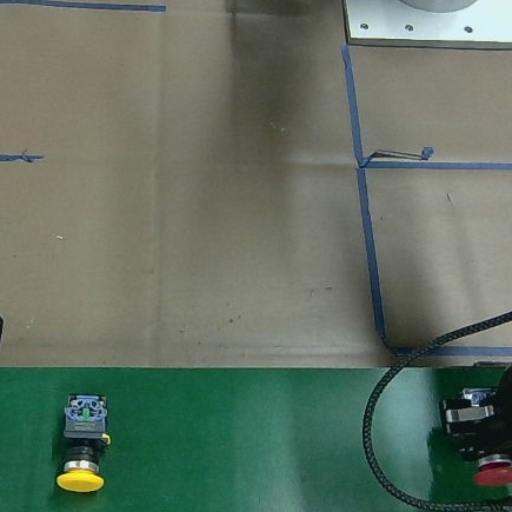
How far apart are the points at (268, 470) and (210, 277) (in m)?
0.24
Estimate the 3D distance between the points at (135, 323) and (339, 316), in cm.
21.9
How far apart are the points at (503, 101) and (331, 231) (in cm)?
30.4
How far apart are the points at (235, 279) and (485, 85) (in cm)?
43.3
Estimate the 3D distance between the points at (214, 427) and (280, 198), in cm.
31.0
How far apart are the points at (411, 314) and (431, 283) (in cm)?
4.6
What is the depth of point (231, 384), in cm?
76.8
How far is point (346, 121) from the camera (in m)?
1.02
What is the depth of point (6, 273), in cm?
89.5
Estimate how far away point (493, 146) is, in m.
1.01
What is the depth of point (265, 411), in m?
0.76
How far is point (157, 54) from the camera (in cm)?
105.3
